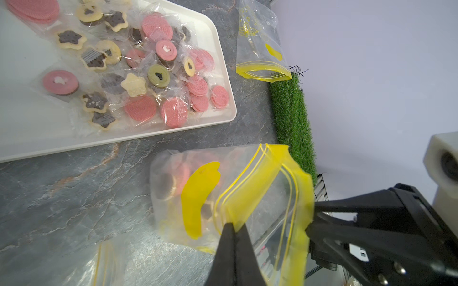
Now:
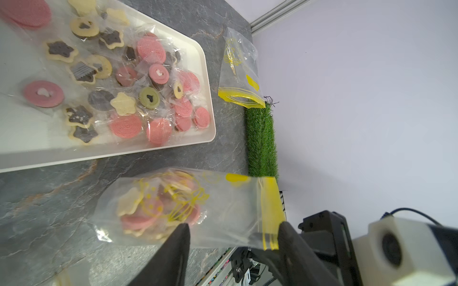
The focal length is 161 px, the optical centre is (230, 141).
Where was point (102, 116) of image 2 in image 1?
[115, 99]
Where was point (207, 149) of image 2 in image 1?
[230, 130]
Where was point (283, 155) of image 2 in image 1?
[320, 134]
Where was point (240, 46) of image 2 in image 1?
[256, 15]
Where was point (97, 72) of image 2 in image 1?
[106, 56]
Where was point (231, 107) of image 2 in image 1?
[252, 84]
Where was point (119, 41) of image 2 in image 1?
[122, 21]
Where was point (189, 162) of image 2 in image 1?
[211, 145]
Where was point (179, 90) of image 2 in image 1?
[190, 66]
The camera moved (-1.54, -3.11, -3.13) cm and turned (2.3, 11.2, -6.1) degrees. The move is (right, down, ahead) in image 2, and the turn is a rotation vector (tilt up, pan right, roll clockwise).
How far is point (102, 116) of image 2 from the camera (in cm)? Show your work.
In image 1: (115, 99)
Lens distortion: small
With the camera's turn undone = (115, 99) rotated by (-2.3, -11.2, 6.1) degrees = (67, 83)
Parallax in x = 67 - 102 = -35 px
Pixels from centre = 67 - 230 = -163 px
Depth = (focal length × move right - pixels from centre × move ahead) / parallax = (161 × (-1.54) - (-163) × (-3.13)) / (-35) = (-247.94 - 510.19) / (-35) = -758.13 / (-35) = 21.7 cm
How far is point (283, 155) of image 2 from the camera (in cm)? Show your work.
In image 1: (320, 134)
Lens distortion: small
With the camera's turn undone = (320, 134) rotated by (-2.3, -11.2, 6.1) degrees = (282, 148)
Parallax in y = 148 - 155 = -7 px, too small to triangulate
Estimated depth ≈ 73.8 cm
